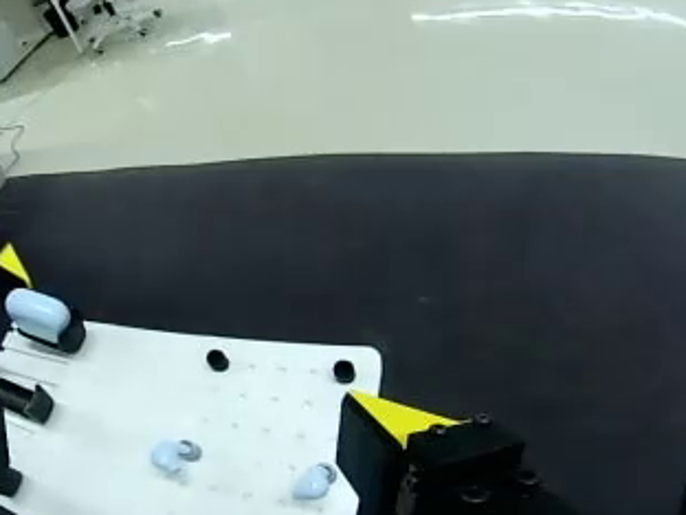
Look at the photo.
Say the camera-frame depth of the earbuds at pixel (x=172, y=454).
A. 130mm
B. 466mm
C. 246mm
C.
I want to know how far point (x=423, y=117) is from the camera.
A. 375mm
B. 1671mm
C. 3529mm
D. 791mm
B.
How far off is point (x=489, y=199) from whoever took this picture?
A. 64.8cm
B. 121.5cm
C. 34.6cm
C.
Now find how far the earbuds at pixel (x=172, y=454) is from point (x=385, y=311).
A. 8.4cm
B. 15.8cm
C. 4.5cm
B.
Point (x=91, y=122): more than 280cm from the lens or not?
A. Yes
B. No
B.
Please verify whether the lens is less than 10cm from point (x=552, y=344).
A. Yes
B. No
B.
